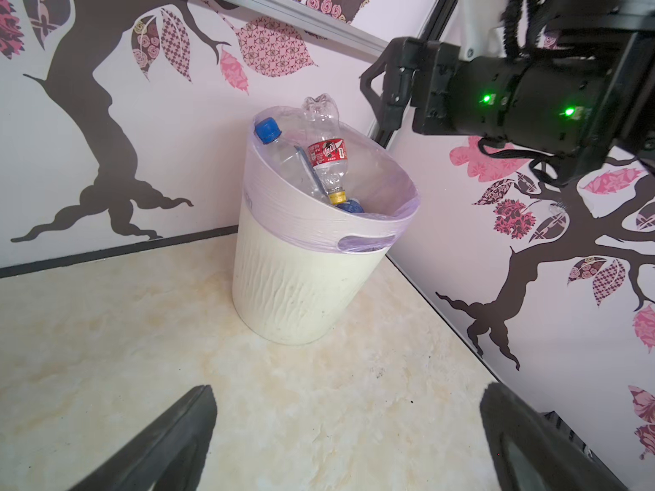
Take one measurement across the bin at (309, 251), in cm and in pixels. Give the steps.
Actual size ≈ 22.0 cm
Edge pixels: (239, 221), (399, 237)
Size in pixels = √((399 - 239)² + (237 - 221)²) = 161 px
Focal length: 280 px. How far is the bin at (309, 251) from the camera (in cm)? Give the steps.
Distance from the camera = focal length · actual size / size in pixels = 280 · 22.0 / 161 = 38.3 cm
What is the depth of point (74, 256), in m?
0.475
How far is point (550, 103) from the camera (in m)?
0.190
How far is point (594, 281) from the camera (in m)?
0.560
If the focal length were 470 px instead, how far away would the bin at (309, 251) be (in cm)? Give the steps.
Distance from the camera = focal length · actual size / size in pixels = 470 · 22.0 / 161 = 64.2 cm
